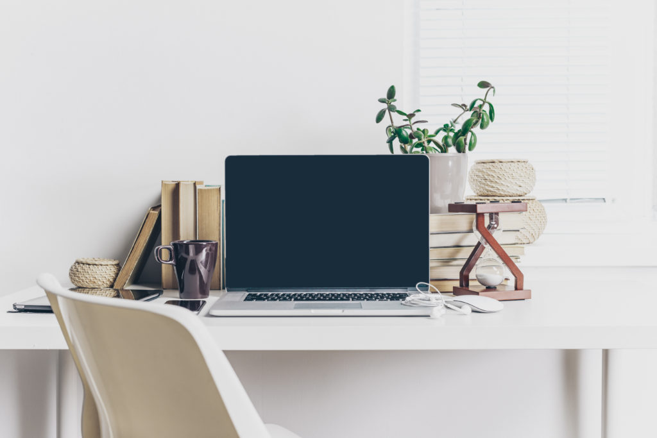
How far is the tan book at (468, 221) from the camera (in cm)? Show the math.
Edges: (429, 223), (525, 221)
Actual size ≈ 19.6 cm
Apparent size = √((525 - 429)² + (223 - 221)²) = 96 px
Focal length ≈ 560 px
Distance from the camera = focal length × actual size / apparent size = 560 × 19.6 / 96 = 114.3 cm
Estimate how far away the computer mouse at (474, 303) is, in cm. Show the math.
Edges: (447, 299), (503, 308)
Actual size ≈ 9.9 cm
Apparent size = √((503 - 447)² + (308 - 299)²) = 57 px
Distance from the camera = focal length × actual size / apparent size = 560 × 9.9 / 57 = 97.3 cm
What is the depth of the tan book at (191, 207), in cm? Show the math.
Edges: (190, 181), (190, 239)
Actual size ≈ 12.6 cm
Apparent size = 239 - 181 = 58 px
Distance from the camera = focal length × actual size / apparent size = 560 × 12.6 / 58 = 121.7 cm
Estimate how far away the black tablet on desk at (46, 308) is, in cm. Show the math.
Edges: (12, 308), (161, 290)
Actual size ≈ 27.7 cm
Apparent size = √((161 - 12)² + (308 - 290)²) = 150 px
Distance from the camera = focal length × actual size / apparent size = 560 × 27.7 / 150 = 103.4 cm
